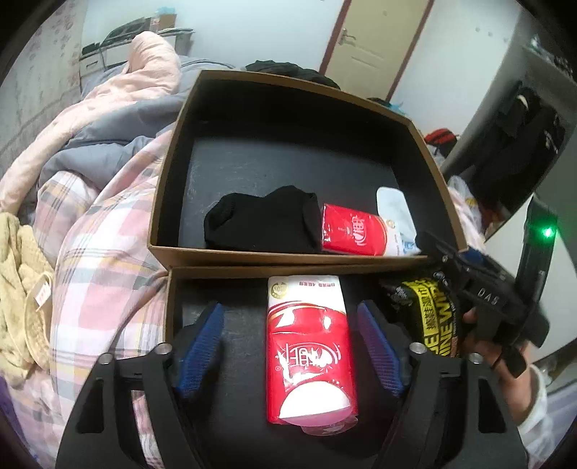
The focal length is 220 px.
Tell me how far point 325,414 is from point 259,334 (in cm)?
7.8

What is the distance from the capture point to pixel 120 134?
240 mm

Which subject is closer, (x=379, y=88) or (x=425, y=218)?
(x=425, y=218)

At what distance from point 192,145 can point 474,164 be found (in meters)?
1.74

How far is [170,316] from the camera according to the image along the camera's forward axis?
11.6 centimetres

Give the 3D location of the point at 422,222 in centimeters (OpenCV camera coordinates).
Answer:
(19.4, -3.3, 28.5)

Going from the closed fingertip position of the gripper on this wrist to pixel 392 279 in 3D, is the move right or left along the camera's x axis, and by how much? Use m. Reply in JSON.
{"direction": "right", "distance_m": 0.092}

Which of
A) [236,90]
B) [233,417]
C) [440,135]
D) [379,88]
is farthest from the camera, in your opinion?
[379,88]

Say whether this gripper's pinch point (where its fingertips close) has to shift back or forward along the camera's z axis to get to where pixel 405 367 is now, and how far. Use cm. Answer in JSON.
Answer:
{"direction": "back", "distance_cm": 7.4}

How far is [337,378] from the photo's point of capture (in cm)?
11.0

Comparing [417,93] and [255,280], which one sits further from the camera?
[417,93]

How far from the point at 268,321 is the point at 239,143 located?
8.89 inches

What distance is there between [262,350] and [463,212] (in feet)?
1.62

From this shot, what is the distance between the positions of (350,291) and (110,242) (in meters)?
0.21

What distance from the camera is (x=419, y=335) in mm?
154

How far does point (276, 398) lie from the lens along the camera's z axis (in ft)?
0.33

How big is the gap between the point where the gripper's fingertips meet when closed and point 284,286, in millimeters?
20

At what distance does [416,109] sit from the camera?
1835mm

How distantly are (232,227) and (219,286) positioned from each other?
0.07 meters

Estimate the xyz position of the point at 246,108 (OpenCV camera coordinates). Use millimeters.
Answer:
(-60, -183, 254)

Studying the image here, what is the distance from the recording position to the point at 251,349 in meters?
0.15

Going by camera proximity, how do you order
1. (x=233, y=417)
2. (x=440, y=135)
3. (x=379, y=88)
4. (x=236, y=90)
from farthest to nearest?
1. (x=379, y=88)
2. (x=440, y=135)
3. (x=236, y=90)
4. (x=233, y=417)

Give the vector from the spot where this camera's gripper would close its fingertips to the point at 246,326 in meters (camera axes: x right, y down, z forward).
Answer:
(-0.032, 0.025, 0.023)

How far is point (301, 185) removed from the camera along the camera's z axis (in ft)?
0.86

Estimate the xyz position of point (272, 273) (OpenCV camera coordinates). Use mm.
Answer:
(-13, 19, 151)

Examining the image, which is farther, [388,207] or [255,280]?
[388,207]

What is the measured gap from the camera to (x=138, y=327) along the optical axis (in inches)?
4.42
